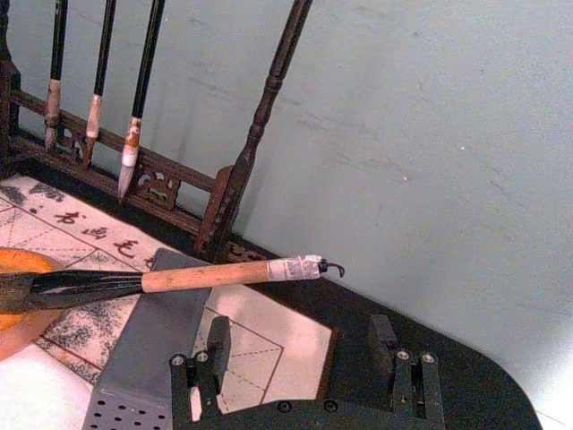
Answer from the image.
Q1. Tell me how much more distant the point at 36,71 is than the point at 209,254. Answer in cm. Number only.
A1. 14.5

Q2. Which is the far one, the point at 190,331 or the point at 286,243?
A2. point at 286,243

Q3. I need to know if the brush handle @ 225,275 is closer than 10 cm to the camera. Answer yes or no.
A3. No.

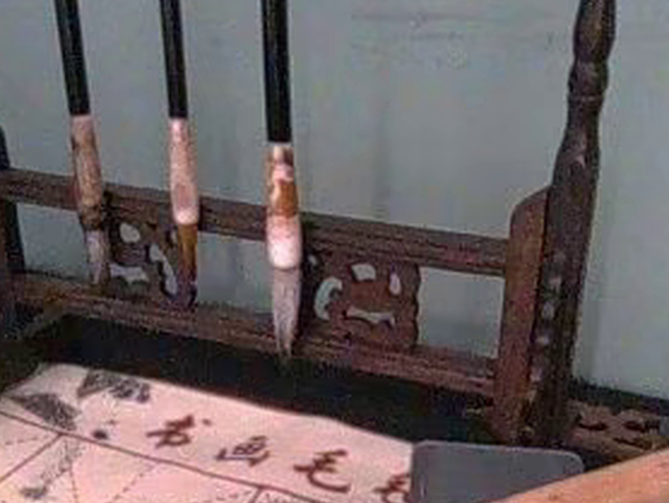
Q4. I need to know if the point at 179,347 is closer than 38 cm to the camera. Answer yes or no.
A4. No.

